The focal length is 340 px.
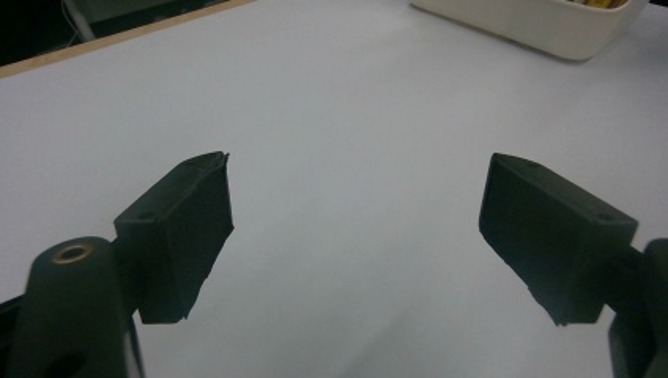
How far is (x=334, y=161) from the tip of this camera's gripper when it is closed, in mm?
129

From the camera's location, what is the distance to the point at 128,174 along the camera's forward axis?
0.226m

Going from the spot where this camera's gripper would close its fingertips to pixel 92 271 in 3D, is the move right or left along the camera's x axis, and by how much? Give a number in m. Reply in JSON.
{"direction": "left", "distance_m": 0.049}

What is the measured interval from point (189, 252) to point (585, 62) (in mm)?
398

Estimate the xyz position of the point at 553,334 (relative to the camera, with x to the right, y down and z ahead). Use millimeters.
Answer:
(102, 68, 158)

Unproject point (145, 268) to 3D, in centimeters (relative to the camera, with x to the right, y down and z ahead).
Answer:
(-4.0, 1.7, 7.2)

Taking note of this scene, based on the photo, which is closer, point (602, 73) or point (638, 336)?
point (638, 336)

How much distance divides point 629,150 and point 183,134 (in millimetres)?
324

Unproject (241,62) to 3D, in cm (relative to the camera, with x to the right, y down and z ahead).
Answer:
(-8.9, -12.2, 32.8)

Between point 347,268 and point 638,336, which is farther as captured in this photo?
point 347,268

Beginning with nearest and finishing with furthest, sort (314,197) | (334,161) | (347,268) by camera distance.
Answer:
(347,268) < (314,197) < (334,161)

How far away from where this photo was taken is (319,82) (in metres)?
0.304

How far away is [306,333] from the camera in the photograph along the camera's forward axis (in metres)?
0.158

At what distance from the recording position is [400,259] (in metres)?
0.184

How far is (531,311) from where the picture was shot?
0.542ft

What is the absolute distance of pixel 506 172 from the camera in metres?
0.092

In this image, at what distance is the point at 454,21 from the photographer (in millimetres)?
391

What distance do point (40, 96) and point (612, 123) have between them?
0.467m

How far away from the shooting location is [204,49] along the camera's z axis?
345mm

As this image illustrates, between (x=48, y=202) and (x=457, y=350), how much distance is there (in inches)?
9.76

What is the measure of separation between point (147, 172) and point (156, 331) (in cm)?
11.3

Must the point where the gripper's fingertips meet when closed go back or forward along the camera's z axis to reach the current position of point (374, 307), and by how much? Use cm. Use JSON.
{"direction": "forward", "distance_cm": 5.9}

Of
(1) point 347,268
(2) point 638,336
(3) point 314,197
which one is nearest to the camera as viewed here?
(2) point 638,336

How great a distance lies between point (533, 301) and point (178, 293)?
0.544 ft

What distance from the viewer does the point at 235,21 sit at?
1.287ft

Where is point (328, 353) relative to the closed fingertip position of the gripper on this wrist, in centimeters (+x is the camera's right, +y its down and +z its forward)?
(-0.7, 7.8, 4.4)

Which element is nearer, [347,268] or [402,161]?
[347,268]
